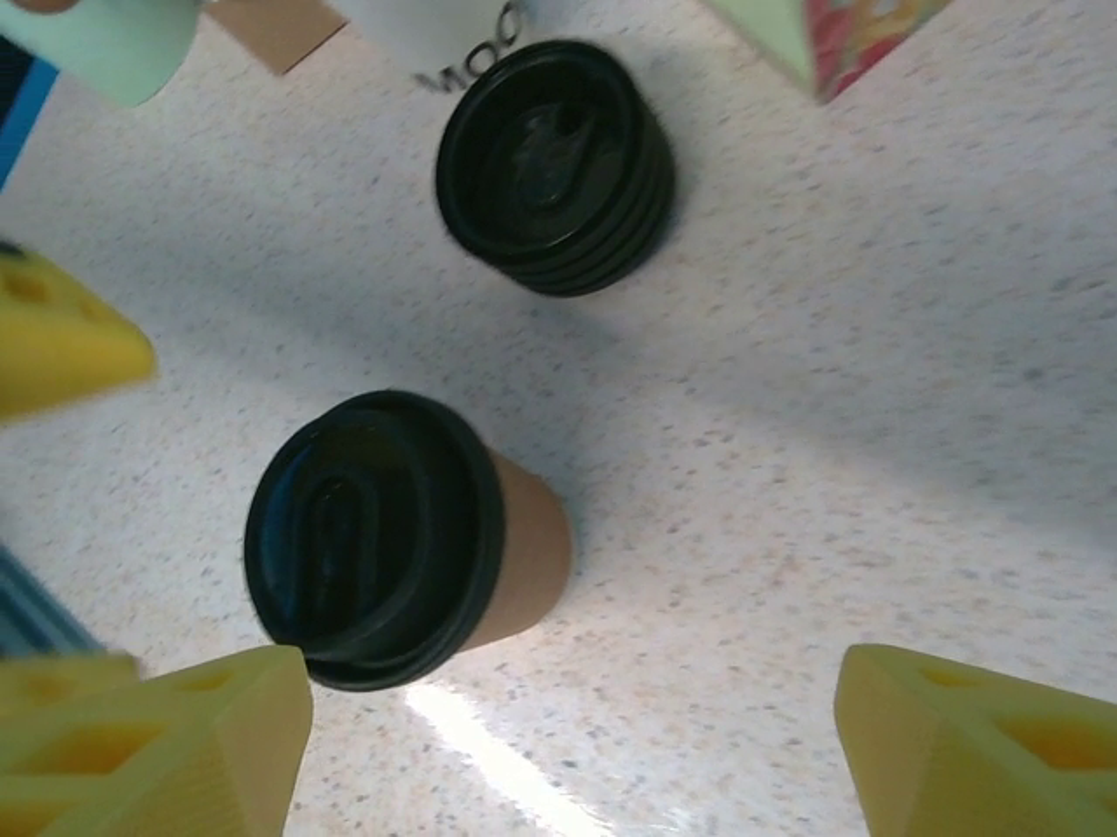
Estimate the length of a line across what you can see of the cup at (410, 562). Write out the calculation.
Real span ≈ 7.9 cm
Edges: (339, 407), (453, 654)
Span in pixels = sqrt((453 - 339)^2 + (654 - 407)^2) = 272 px
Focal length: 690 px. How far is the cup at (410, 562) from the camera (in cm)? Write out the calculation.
Depth = focal length * real span / span in pixels = 690 * 7.9 / 272 = 20.0 cm
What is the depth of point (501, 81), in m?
0.266
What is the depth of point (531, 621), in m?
0.255
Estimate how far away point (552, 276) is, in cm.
26.1
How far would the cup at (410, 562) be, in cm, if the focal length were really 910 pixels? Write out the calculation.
Depth = focal length * real span / span in pixels = 910 * 7.9 / 272 = 26.4 cm
